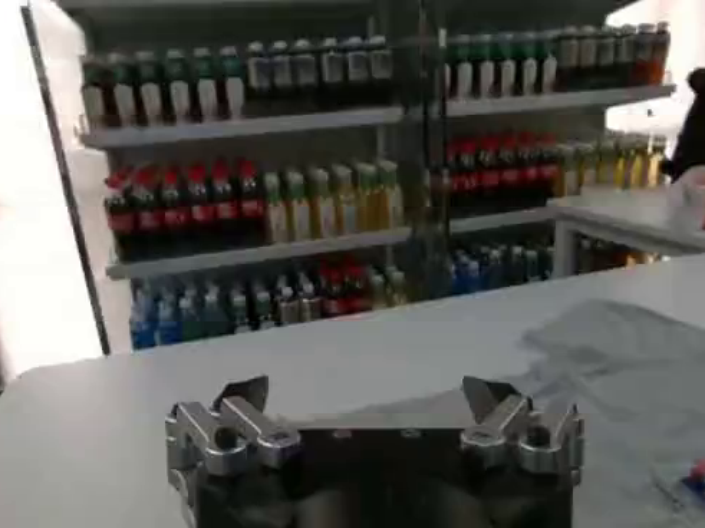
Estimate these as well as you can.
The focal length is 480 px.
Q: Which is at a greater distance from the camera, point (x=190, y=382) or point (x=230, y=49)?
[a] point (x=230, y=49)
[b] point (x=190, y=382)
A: [a]
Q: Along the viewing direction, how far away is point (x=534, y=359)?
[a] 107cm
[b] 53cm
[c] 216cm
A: [b]
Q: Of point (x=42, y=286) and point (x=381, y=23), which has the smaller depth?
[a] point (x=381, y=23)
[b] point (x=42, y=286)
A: [a]
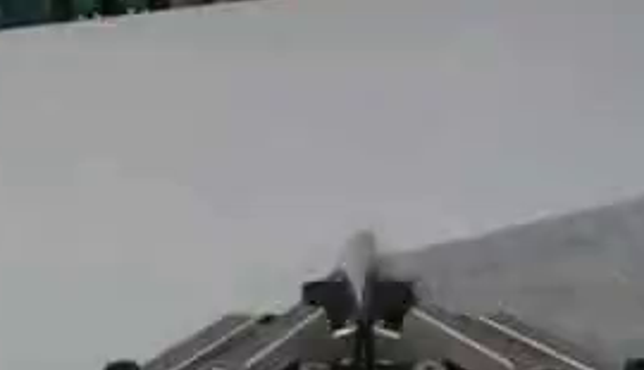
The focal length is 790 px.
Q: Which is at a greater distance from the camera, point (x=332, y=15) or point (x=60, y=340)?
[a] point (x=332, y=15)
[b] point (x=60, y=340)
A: [a]
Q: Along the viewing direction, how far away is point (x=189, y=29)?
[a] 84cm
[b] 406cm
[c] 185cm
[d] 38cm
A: [d]
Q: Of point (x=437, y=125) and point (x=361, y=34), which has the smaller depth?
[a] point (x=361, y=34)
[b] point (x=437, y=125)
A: [b]
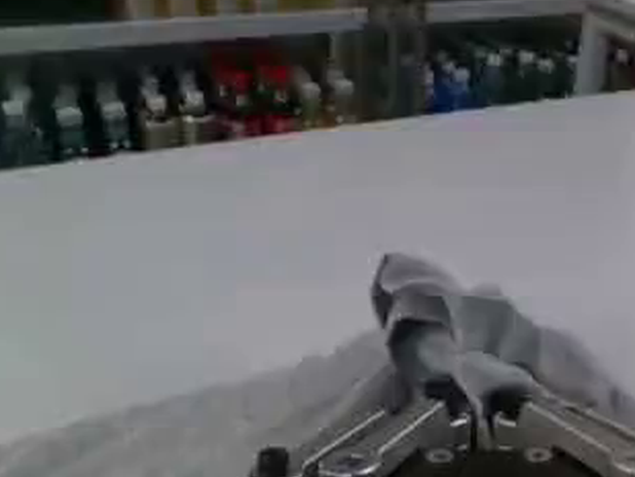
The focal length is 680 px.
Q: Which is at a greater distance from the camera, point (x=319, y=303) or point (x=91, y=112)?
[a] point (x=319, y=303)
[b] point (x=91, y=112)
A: [b]
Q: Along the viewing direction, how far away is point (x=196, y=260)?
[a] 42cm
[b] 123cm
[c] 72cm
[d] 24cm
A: [a]
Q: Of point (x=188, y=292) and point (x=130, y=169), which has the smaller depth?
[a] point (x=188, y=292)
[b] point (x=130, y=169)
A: [a]
